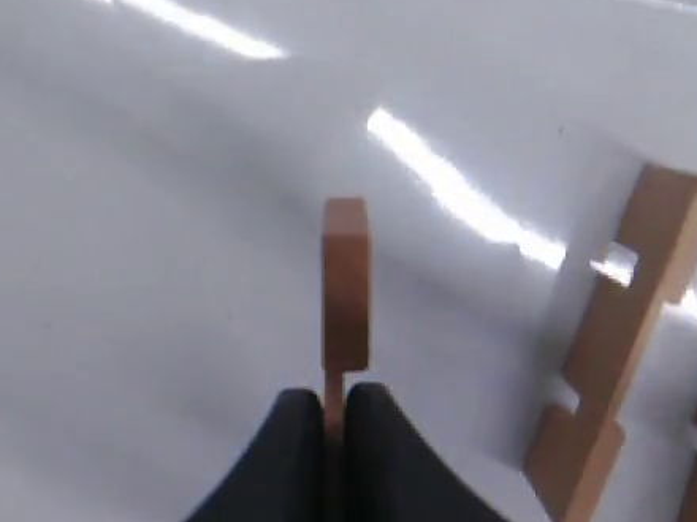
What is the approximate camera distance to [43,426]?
7.07 inches

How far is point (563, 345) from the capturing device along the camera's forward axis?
183 millimetres

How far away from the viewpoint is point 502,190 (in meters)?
0.175

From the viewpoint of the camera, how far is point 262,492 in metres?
0.084

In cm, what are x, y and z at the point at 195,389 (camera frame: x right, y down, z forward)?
(-3.6, 3.0, 18.0)

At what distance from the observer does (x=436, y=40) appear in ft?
0.553

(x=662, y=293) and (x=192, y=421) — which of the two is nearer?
(x=662, y=293)

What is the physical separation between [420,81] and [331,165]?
0.026 meters

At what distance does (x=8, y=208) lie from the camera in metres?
0.169

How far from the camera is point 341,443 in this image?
0.109 meters

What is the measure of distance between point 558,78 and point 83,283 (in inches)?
4.49

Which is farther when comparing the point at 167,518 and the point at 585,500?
the point at 167,518

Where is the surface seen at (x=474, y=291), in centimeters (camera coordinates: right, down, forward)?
(2.9, 0.7, 17.9)

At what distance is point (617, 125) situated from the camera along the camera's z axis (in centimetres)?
17.4

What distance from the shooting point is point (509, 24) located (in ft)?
0.554

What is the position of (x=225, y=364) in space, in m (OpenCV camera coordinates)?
(-0.028, 0.024, 0.179)

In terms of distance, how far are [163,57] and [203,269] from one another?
0.154 ft

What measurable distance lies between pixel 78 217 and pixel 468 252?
0.287 ft

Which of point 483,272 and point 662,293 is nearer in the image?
point 662,293

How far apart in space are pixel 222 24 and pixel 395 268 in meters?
0.065

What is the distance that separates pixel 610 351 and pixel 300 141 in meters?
0.079
